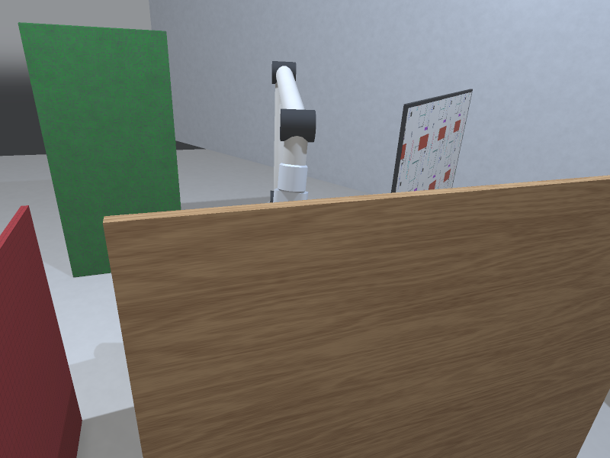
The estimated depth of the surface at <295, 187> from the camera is 74.4 centimetres.
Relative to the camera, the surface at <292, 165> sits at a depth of 73.6 centimetres.
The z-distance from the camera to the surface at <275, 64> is 104.6 centimetres.
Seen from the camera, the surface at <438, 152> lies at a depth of 120.2 centimetres.
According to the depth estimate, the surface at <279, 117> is 107.8 centimetres from the camera.
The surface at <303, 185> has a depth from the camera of 75.2 centimetres.
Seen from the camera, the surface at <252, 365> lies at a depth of 63.3 centimetres.
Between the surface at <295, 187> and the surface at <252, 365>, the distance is 31.6 centimetres.
